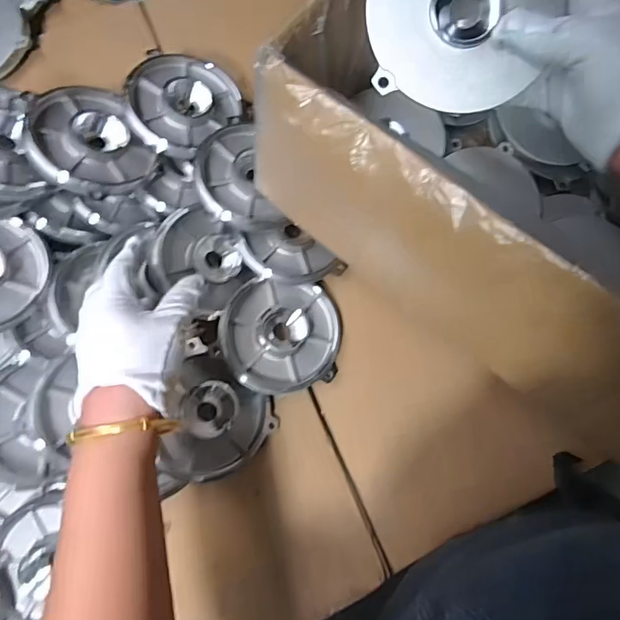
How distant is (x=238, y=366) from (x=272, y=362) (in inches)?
1.21

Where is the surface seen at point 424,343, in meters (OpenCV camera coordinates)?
(0.112, 0.031, 0.474)

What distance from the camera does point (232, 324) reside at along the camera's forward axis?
480mm

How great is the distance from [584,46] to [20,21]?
64.5 cm

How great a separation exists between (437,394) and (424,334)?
57mm

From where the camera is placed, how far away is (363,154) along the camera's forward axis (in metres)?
0.311

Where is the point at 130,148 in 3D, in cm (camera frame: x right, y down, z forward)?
(-17.0, -15.8, 48.8)

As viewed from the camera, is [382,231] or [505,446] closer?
[382,231]

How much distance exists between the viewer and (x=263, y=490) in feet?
1.626

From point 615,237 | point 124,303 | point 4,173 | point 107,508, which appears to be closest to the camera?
point 107,508

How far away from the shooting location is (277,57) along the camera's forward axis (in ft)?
1.051

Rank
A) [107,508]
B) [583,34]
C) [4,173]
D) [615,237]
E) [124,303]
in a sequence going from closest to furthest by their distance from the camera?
[583,34], [107,508], [124,303], [615,237], [4,173]

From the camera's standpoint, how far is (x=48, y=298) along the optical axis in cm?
46.8

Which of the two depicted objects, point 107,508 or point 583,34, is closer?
point 583,34

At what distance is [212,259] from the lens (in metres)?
0.513

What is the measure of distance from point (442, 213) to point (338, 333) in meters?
0.224

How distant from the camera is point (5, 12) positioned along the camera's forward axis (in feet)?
1.947

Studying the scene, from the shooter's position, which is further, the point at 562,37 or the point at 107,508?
the point at 107,508

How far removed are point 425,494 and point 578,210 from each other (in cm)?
30.2

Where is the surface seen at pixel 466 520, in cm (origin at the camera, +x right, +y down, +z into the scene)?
(14.6, 19.0, 46.4)

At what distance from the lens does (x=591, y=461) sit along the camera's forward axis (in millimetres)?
399

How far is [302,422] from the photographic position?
1.643ft

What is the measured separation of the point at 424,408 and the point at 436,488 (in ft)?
0.235
